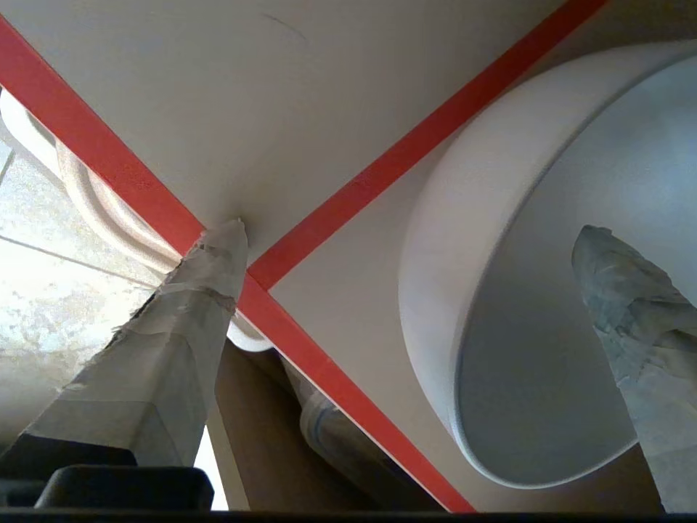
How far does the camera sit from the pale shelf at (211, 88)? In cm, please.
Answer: Approximately 11.4 centimeters.
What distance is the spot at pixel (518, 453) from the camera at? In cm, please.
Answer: I'd say 12.9 centimeters.
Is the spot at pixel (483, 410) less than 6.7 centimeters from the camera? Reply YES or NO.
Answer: NO
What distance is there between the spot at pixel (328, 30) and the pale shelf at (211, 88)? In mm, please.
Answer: About 32 millimeters, straight-line.
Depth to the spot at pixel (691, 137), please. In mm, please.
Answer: About 124 millimeters.
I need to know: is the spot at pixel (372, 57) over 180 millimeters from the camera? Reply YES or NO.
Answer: NO
